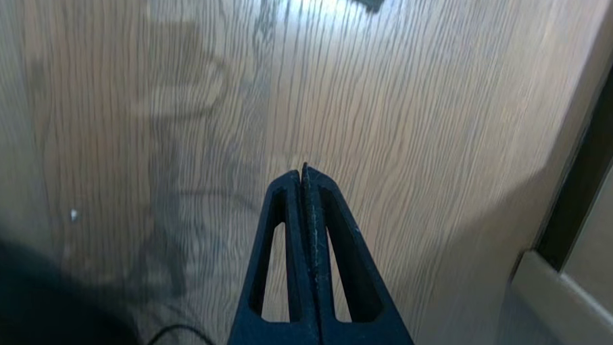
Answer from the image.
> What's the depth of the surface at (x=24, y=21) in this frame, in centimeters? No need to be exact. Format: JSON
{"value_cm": 40}
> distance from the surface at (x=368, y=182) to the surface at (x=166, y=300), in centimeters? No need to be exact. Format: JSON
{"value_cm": 30}
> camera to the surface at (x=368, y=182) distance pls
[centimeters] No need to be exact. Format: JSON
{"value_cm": 53}
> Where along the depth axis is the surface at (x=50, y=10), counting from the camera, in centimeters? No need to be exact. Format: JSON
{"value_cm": 40}
